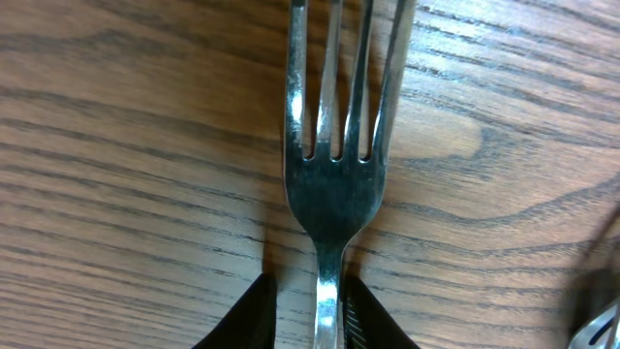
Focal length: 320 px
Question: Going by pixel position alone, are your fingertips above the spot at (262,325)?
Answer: Yes.

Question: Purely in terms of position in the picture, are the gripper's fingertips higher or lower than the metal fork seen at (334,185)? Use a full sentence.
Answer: The gripper's fingertips are lower in the picture.

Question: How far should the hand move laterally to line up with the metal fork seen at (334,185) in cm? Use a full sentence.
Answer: Compared with the fingertips, the metal fork seen at (334,185) sits off to the side by 0.7 cm right.

